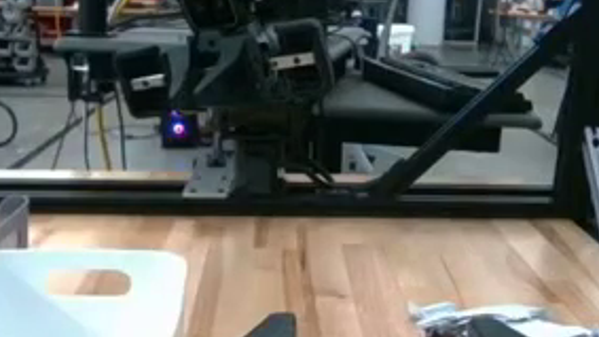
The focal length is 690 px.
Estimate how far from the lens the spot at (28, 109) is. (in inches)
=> Around 160.9 in.
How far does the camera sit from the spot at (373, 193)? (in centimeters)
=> Around 68.4 cm.
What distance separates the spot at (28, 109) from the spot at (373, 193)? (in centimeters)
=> Around 379.9 cm.
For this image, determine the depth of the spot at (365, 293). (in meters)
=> Around 0.469 m.
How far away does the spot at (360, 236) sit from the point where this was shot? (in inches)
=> Around 22.8 in.
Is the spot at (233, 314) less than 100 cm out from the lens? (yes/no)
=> Yes.
